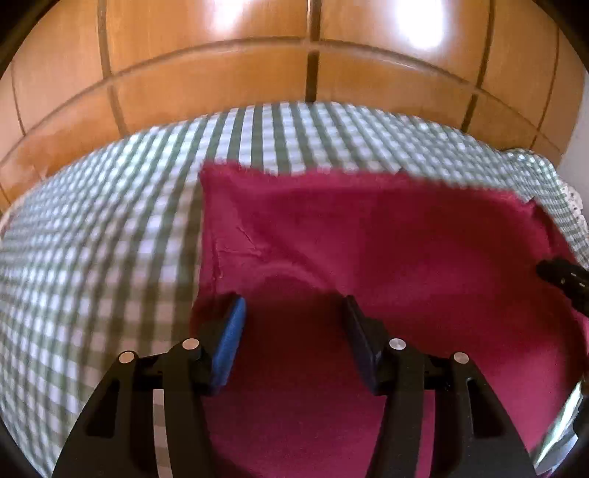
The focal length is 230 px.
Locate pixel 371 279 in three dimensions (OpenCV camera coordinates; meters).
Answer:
(0.047, 0.021, 0.133)

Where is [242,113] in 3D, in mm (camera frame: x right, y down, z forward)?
(-85, -214, 315)

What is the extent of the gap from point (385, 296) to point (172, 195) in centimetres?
21.6

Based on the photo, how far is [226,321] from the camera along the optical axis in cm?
8.9

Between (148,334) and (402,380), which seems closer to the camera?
(402,380)

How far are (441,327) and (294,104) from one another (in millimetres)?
367

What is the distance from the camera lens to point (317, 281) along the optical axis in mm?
129

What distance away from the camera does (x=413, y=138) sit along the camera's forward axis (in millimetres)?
301

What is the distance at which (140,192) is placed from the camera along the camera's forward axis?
21.5 cm

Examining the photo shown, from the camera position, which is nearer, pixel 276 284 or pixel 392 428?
pixel 392 428

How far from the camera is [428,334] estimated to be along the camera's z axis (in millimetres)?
112

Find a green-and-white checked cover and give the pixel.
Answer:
(92, 239)

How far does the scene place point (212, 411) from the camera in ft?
0.30

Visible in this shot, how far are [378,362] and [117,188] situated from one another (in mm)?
321

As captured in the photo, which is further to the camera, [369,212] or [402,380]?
[369,212]

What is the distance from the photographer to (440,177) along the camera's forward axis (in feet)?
0.79

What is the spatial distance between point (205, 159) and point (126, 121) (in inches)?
11.40

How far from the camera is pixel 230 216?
13.7 centimetres
